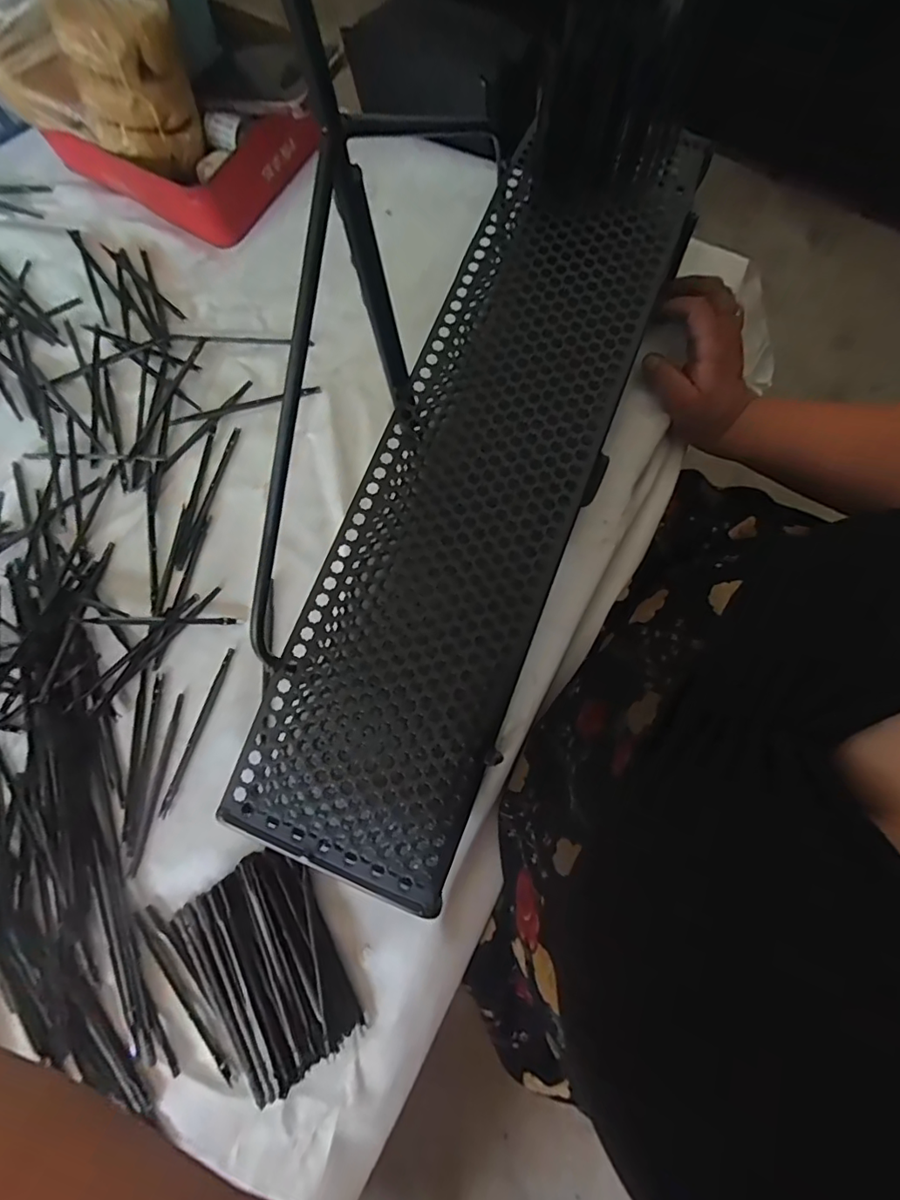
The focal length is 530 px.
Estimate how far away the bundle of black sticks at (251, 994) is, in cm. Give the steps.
Edges: (214, 885), (309, 1072)
Physical size ≈ 14.7 cm
Size in the image = √((309 - 214)² + (1072 - 885)²) = 210 px
Distance from the camera = focal length × physical size / size in the image = 530 × 14.7 / 210 = 37.1 cm
